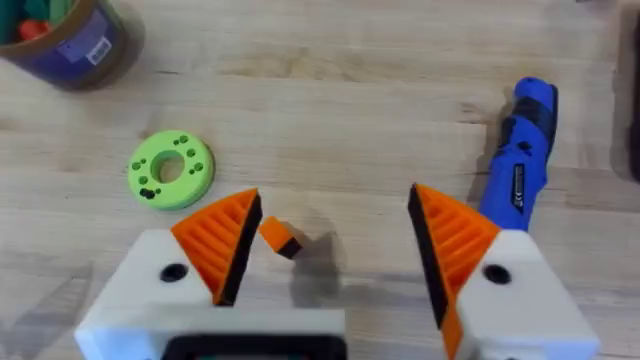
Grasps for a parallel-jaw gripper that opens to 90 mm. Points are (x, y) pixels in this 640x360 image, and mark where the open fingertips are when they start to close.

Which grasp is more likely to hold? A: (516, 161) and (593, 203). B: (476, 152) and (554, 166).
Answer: B

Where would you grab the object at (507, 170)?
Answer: [[484, 145], [550, 166]]

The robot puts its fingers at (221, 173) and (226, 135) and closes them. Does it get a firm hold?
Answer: No

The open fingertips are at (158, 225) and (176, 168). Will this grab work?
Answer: Yes

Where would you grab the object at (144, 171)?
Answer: [[176, 169], [205, 134]]

